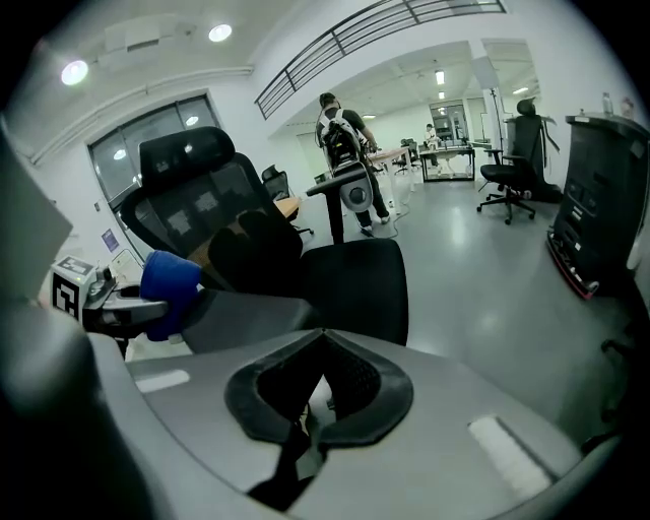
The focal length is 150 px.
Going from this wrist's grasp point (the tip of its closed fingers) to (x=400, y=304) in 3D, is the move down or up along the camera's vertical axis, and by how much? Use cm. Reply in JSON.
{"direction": "down", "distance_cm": 9.9}

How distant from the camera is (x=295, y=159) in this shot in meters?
4.821

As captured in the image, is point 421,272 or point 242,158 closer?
point 242,158

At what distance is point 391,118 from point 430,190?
16.691ft

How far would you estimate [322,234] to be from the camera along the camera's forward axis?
88.01 inches

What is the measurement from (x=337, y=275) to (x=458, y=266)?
1.031 metres

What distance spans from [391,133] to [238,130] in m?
5.575

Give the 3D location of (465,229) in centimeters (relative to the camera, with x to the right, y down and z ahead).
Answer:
(137.1, -23.4, 118.5)

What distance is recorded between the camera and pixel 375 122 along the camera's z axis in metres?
5.049

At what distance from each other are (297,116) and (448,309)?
4.968 metres

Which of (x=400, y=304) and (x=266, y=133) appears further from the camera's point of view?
(x=266, y=133)

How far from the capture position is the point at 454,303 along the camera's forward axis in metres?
0.769

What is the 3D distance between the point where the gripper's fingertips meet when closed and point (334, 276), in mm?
464

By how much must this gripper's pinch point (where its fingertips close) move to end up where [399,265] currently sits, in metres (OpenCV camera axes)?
(0.264, -0.009, 0.394)

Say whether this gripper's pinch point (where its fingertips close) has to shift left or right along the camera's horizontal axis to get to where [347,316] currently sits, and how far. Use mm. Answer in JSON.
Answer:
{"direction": "right", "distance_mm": 74}

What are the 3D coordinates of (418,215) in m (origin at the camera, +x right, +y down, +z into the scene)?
(1.142, -0.454, 1.684)

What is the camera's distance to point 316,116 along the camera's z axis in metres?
3.897

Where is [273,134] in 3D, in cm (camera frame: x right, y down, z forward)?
(-160.2, -366.4, 392.7)

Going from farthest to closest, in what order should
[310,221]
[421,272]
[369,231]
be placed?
[310,221], [369,231], [421,272]

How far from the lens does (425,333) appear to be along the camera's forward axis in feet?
2.394

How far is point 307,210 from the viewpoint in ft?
12.155

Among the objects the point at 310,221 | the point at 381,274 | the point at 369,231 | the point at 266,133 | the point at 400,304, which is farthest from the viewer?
the point at 266,133

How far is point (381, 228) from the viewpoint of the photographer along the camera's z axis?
1.767m

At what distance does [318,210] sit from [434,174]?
262.3 centimetres

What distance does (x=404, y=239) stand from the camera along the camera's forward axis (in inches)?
56.86

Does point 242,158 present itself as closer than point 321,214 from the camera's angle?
Yes

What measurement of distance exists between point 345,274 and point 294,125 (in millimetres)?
6134
